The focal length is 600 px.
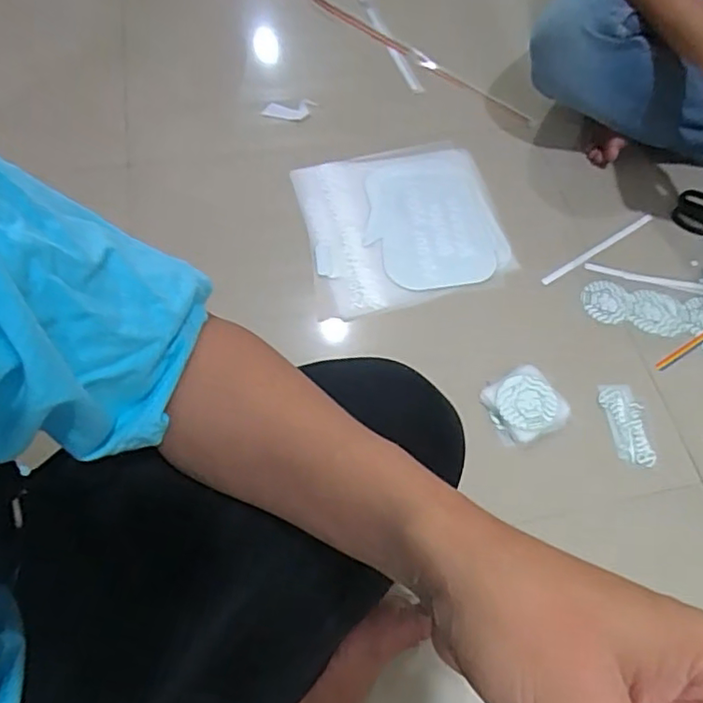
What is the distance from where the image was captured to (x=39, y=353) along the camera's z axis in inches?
10.01

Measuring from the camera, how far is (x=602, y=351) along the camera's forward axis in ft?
2.364

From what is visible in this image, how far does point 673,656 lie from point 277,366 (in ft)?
0.792

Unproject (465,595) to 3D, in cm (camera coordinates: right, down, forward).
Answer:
(4.0, 8.6, 20.4)

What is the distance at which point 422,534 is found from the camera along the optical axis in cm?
22.6

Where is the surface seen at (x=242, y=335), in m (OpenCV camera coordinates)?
(-0.066, -0.010, 0.378)

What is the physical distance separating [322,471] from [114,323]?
0.123 meters

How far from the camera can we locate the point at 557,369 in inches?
27.66

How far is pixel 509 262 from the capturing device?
78.8 cm

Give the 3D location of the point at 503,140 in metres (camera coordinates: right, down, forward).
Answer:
(0.240, -0.328, 0.932)

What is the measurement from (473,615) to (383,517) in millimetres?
59

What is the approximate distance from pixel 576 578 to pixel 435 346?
539 mm

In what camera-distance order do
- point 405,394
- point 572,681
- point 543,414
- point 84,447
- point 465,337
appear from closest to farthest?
point 572,681 → point 84,447 → point 405,394 → point 543,414 → point 465,337

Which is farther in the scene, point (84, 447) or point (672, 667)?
point (84, 447)

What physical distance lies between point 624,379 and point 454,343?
0.692 ft

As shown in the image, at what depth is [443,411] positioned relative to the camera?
1.458 feet

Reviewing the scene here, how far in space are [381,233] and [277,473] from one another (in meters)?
0.555

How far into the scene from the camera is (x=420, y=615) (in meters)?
0.470

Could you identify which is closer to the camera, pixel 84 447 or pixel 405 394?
pixel 84 447

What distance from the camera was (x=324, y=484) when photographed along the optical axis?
277mm

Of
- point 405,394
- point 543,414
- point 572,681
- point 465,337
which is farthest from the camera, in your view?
point 465,337

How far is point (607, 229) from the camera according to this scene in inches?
32.74

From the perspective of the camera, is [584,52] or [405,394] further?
[584,52]
